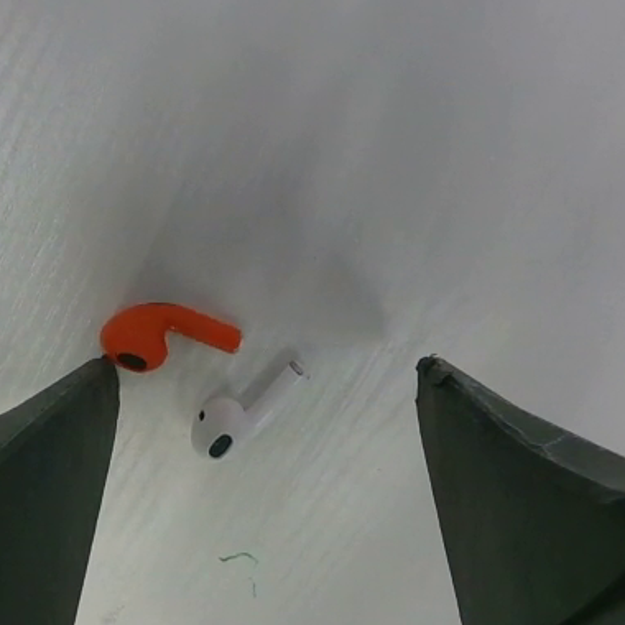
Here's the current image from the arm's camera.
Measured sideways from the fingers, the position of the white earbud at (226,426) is 1.0 centimeters left.
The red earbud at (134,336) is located 3.1 centimeters from the end effector's fingertips.
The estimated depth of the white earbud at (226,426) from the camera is 15.1 centimeters.
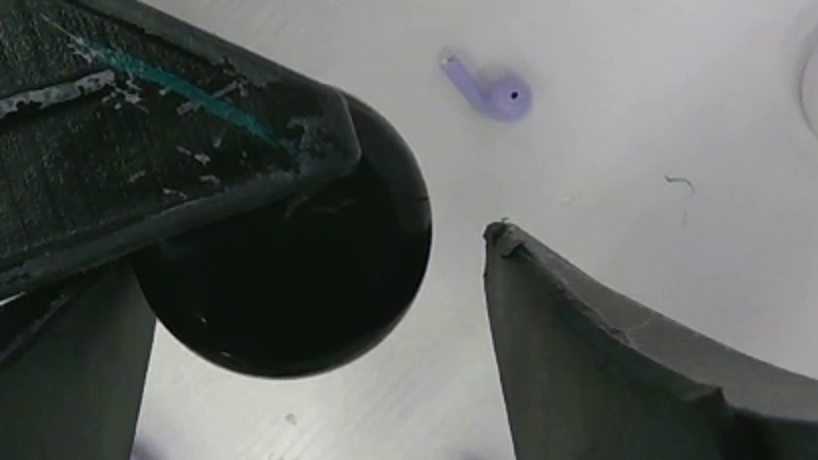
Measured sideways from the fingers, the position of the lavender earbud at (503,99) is 5.9 centimeters right.
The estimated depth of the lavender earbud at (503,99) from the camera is 26.0 centimeters.
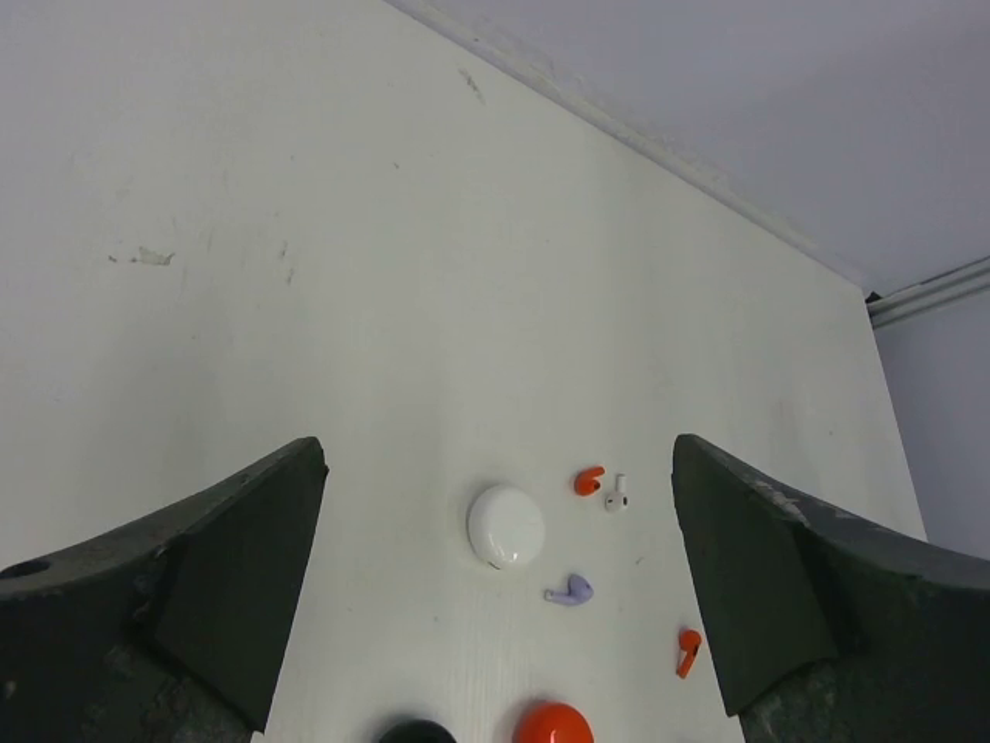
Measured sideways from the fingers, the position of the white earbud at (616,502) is 8.0 centimeters right.
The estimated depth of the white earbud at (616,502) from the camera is 41.5 centimeters.
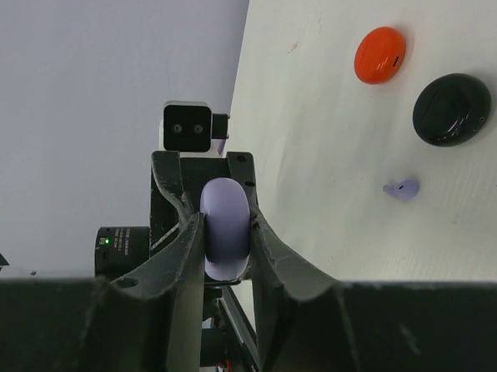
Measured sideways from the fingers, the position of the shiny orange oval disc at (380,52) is 12.8 centimeters right.
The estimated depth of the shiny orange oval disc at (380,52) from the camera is 27.6 centimeters.
